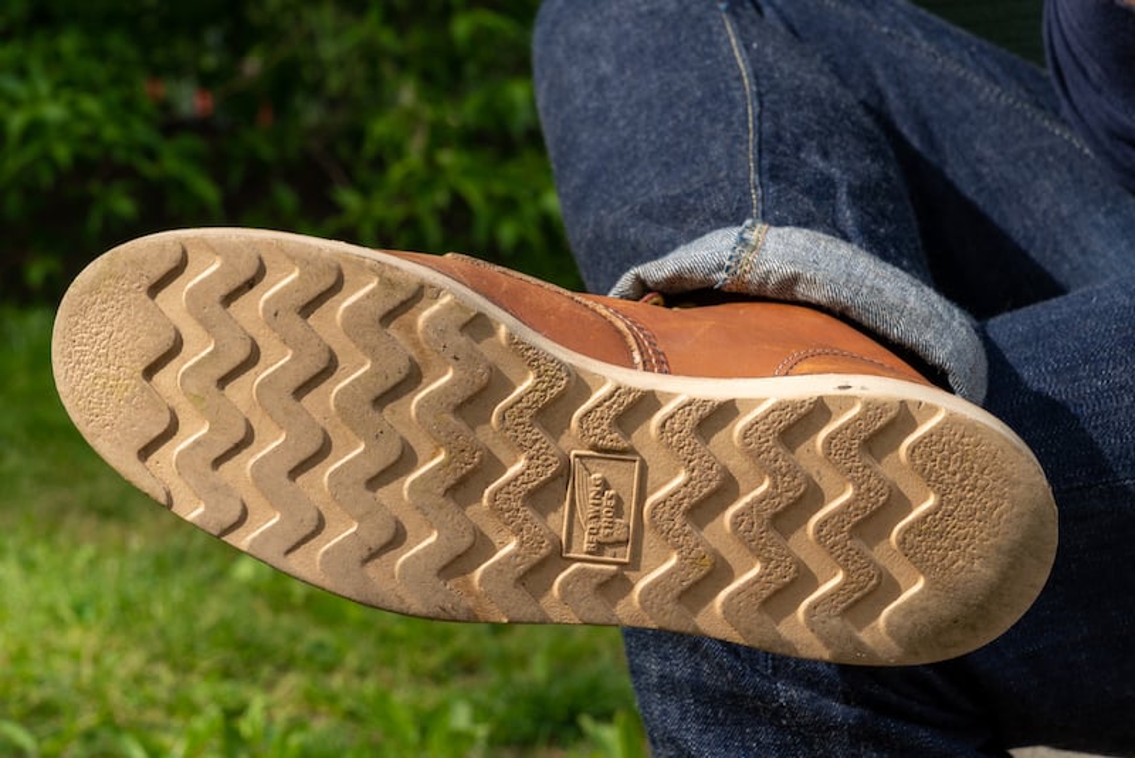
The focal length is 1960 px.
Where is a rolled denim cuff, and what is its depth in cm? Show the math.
Location: (826, 290)
Endpoints: (630, 270), (979, 341)
Apparent span = √((979 - 630)² + (341 - 270)²) = 356 px
Actual span ≈ 11.2 cm
Depth = focal length · actual span / apparent span = 1960 · 11.2 / 356 = 61.7 cm
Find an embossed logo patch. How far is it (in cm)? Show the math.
Location: (600, 507)
Endpoints: (595, 559), (607, 456)
Apparent span = √((607 - 595)² + (559 - 456)²) = 104 px
Actual span ≈ 3.1 cm
Depth = focal length · actual span / apparent span = 1960 · 3.1 / 104 = 58.4 cm
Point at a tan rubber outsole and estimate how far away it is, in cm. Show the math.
Location: (542, 457)
Endpoints: (53, 351), (1046, 571)
Apparent span = √((1046 - 53)² + (571 - 351)²) = 1017 px
Actual span ≈ 30.2 cm
Depth = focal length · actual span / apparent span = 1960 · 30.2 / 1017 = 58.2 cm
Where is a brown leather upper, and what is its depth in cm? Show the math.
Location: (680, 330)
Endpoints: (395, 253), (927, 381)
Apparent span = √((927 - 395)² + (381 - 253)²) = 547 px
Actual span ≈ 16.7 cm
Depth = focal length · actual span / apparent span = 1960 · 16.7 / 547 = 59.8 cm
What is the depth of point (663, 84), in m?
0.735
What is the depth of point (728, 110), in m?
0.711
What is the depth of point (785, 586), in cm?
58.7
